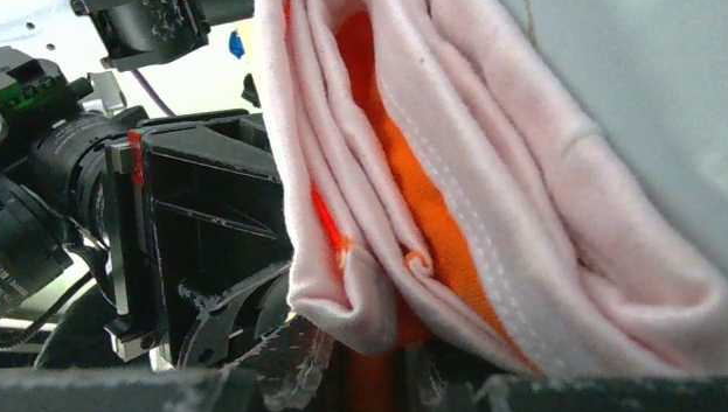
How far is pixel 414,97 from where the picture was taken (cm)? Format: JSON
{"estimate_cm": 9.1}
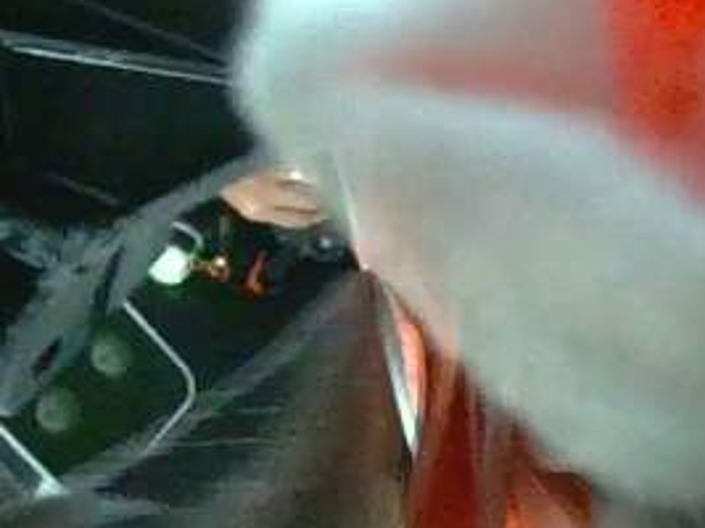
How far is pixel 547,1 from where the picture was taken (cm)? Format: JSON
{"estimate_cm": 8.5}
